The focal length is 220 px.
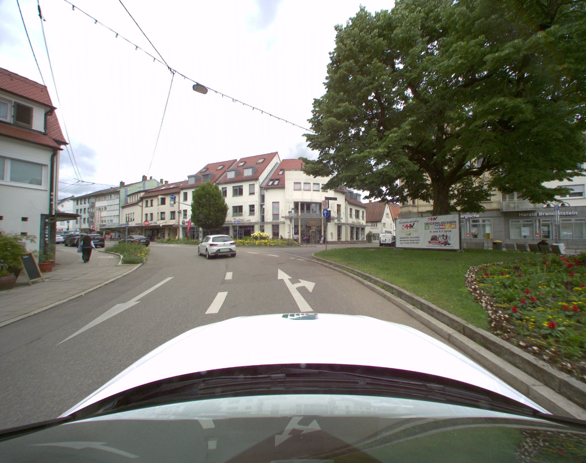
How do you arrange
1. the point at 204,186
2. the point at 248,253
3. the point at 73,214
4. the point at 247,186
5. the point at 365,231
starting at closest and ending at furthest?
the point at 73,214
the point at 248,253
the point at 204,186
the point at 247,186
the point at 365,231

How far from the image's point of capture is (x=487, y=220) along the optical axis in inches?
907

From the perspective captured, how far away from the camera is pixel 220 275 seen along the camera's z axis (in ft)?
26.0

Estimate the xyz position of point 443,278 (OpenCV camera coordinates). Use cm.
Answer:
(350, 115, 525)

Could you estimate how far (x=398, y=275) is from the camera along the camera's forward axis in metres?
6.05

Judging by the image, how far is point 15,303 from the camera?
17.1 ft

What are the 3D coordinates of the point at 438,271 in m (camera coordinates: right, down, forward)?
(4.03, 1.17, 6.28)

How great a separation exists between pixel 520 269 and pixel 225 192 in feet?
123

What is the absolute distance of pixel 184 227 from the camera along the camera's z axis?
39.4 metres

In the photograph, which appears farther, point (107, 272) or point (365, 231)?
point (365, 231)

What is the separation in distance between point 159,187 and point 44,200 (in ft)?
147

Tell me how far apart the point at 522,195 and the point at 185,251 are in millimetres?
24779

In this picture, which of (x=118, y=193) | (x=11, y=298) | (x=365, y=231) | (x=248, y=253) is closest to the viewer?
(x=11, y=298)

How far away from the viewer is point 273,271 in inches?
337

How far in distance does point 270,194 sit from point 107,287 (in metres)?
27.2

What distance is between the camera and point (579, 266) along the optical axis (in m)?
5.41

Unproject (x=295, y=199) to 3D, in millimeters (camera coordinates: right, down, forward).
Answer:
(-302, -4493, 32305)

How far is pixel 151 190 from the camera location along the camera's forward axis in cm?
4758

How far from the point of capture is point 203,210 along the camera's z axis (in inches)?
1155

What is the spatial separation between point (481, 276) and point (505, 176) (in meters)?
7.15

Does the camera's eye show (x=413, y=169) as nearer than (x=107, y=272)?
Yes

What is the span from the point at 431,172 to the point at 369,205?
4186 centimetres

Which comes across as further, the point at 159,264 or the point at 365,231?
the point at 365,231
